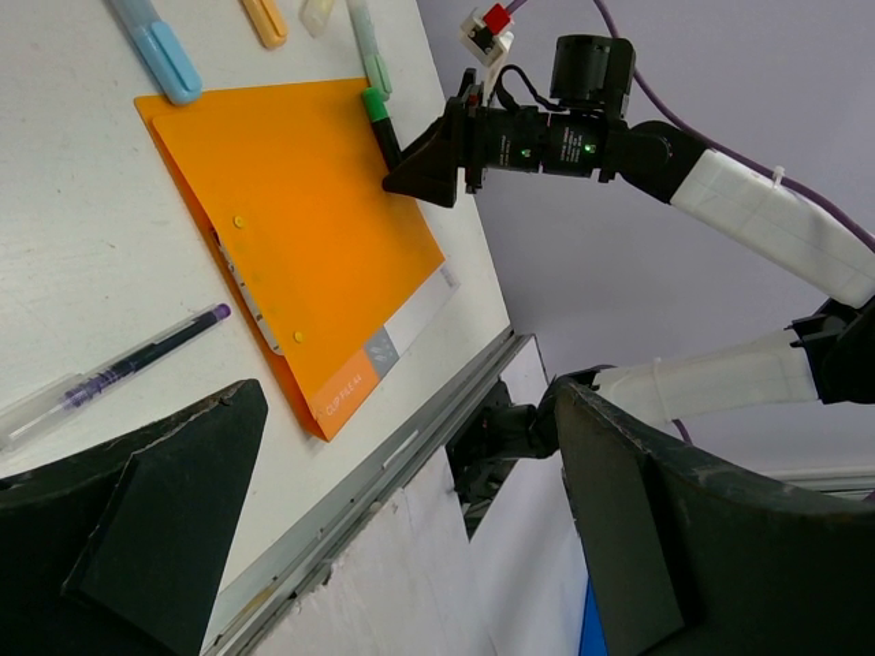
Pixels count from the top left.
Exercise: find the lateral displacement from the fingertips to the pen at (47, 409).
left by 16.7 centimetres
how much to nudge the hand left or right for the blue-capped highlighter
left by 15.8 centimetres
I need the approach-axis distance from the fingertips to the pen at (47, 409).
4.2 centimetres
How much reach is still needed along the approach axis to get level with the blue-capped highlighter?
25.1 centimetres
